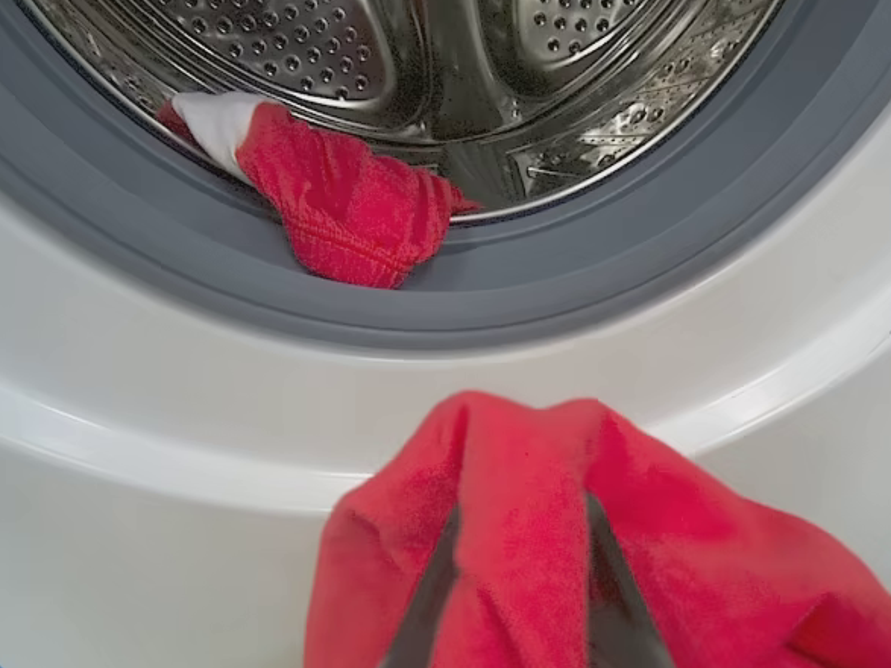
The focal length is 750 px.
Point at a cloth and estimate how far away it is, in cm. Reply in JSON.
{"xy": [363, 207], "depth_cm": 27.5}
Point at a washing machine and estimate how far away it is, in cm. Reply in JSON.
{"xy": [829, 93], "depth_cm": 24.2}
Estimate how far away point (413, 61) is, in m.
0.506
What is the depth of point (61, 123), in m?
0.210
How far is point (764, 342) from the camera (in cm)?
31.3
